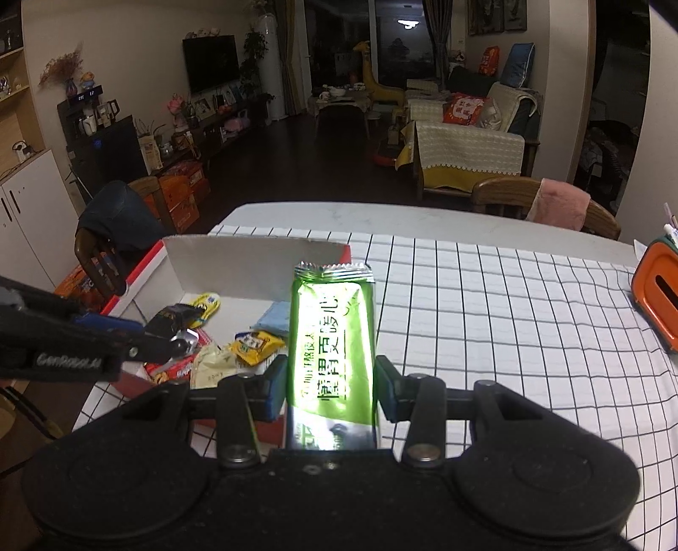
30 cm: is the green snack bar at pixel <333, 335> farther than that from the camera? no
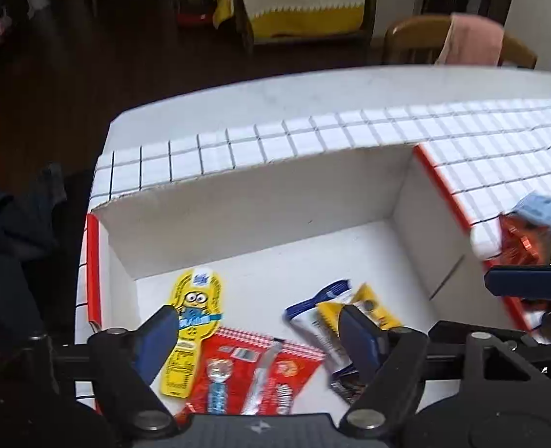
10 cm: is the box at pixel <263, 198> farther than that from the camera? yes
